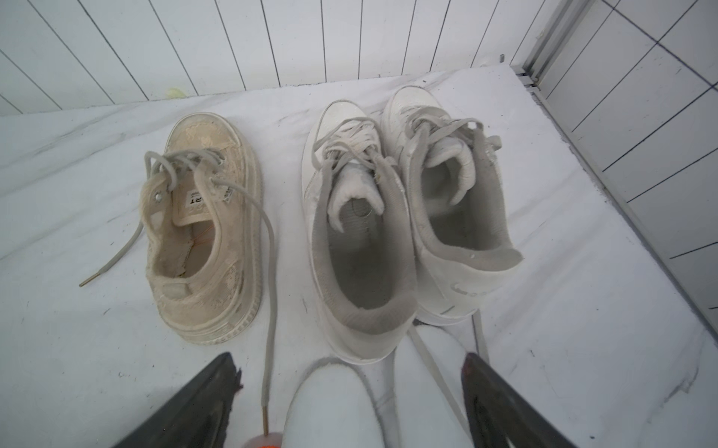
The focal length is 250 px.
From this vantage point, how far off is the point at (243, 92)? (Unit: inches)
16.2 inches
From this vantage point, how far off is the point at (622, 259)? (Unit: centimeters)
27.9 centimeters
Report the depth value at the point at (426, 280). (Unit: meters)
0.183 meters
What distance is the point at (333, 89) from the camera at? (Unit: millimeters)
420 millimeters
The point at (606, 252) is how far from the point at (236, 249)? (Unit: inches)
15.5 inches
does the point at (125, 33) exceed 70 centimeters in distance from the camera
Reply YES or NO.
NO
